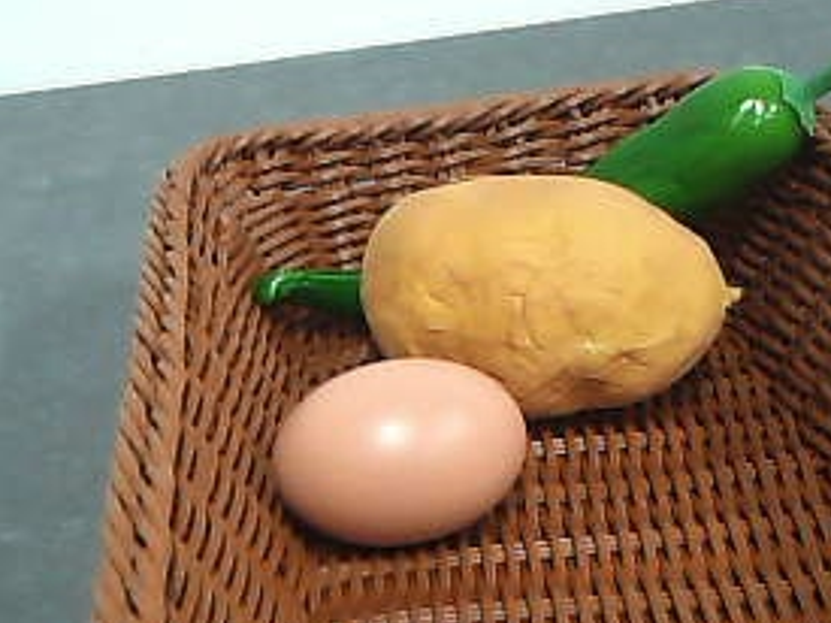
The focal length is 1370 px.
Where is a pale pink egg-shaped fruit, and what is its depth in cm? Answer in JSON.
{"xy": [394, 452], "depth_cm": 30.7}
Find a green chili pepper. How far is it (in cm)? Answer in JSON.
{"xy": [744, 119], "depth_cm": 37.6}
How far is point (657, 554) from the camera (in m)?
0.317
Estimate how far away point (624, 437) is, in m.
0.359
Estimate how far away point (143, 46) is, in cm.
70.0
